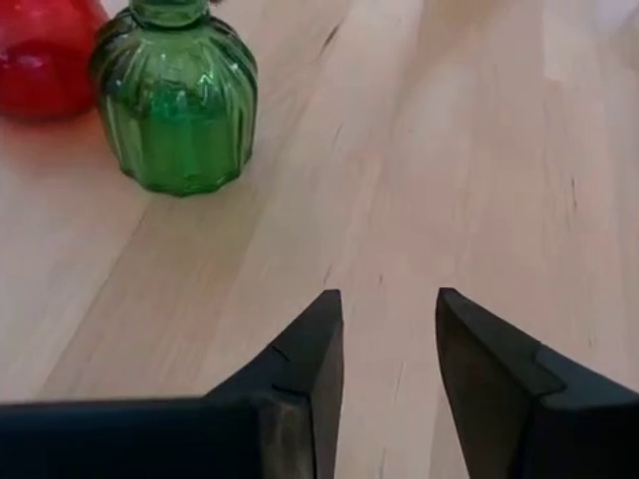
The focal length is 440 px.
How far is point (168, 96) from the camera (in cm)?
15.7
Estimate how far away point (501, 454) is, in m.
0.071
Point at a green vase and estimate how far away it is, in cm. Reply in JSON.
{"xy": [172, 60], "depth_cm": 15.3}
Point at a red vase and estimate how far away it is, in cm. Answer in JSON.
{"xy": [8, 47], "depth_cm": 16.8}
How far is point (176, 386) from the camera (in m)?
0.156
